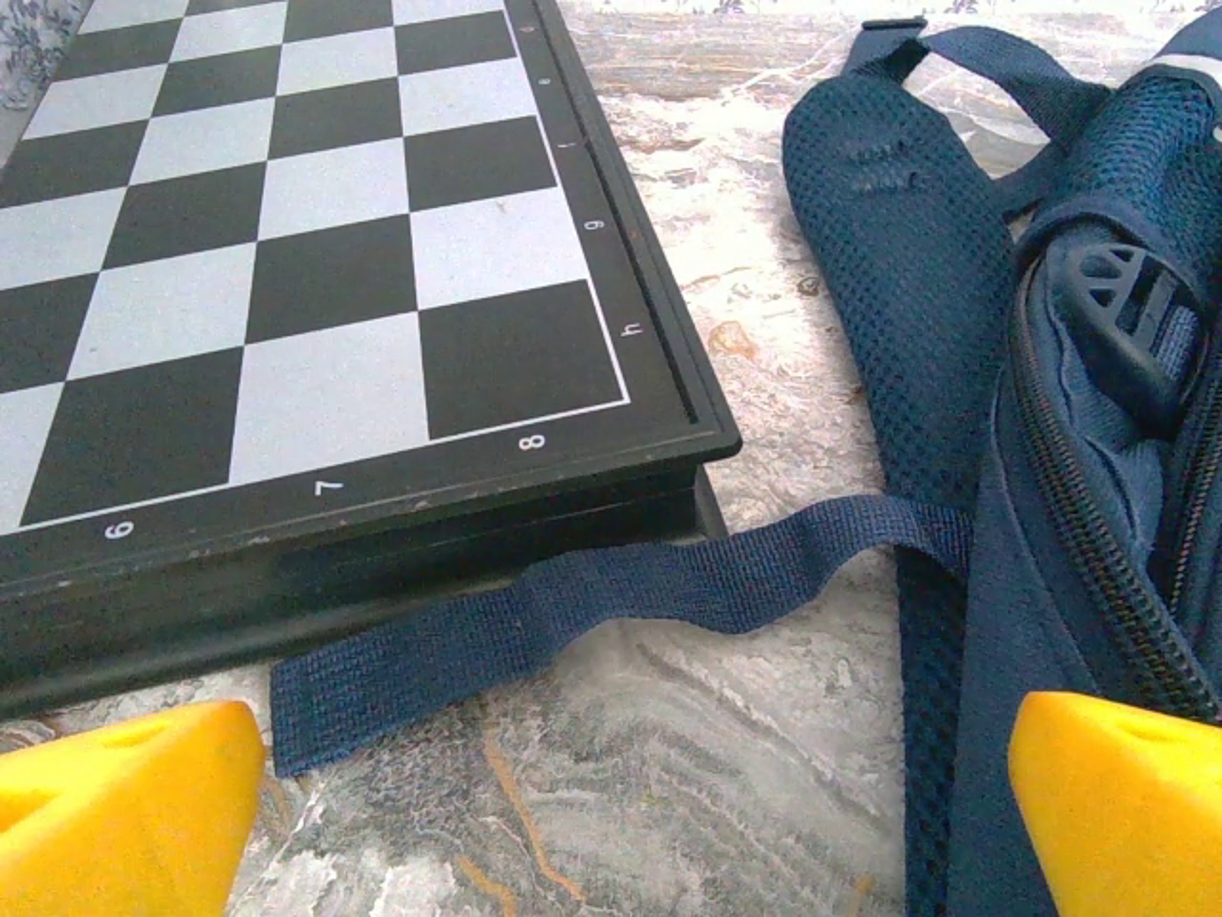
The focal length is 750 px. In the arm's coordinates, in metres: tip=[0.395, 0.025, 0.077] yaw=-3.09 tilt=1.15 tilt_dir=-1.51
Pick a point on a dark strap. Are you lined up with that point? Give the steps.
Dark strap: at (350, 692)
Where the gripper would land if it went straight down: (642, 854)
Error right in the picture ≈ -0.061 m
Error up in the picture ≈ 0.029 m
Picture right, in the arm's axes = (cos(yaw), sin(yaw)) = (cos(-3.09), sin(-3.09)) = (-0.999, -0.052)
Picture up, in the arm's axes = (-sin(yaw), cos(yaw)) = (0.052, -0.999)
Move = error right × picture right + error up × picture up = -0.061 × (-0.999, -0.052) + 0.029 × (0.052, -0.999) = (0.062, -0.026) m
Target = tip + move = (0.395, 0.025) + (0.062, -0.026) = (0.457, -0.001) m
Distance to move = √(0.062² + (-0.026)²) = 0.067 m
Lined up (within 0.02 m)? 0.067 ≥ 0.02, so no
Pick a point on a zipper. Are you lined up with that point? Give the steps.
Zipper: at (1173, 686)
Where the gripper would land if it went straight down: (642, 854)
Error right in the picture ≈ 0.075 m
Error up in the picture ≈ 0.009 m
Picture right, in the arm's axes = (cos(yaw), sin(yaw)) = (cos(-3.09), sin(-3.09)) = (-0.999, -0.052)
Picture up, in the arm's axes = (-sin(yaw), cos(yaw)) = (0.052, -0.999)
Move = error right × picture right + error up × picture up = 0.075 × (-0.999, -0.052) + 0.009 × (0.052, -0.999) = (-0.074, -0.013) m
Target = tip + move = (0.395, 0.025) + (-0.074, -0.013) = (0.321, 0.012) m
Distance to move = √((-0.074)² + (-0.013)²) = 0.075 m
Lined up (within 0.02 m)? 0.075 ≥ 0.02, so no
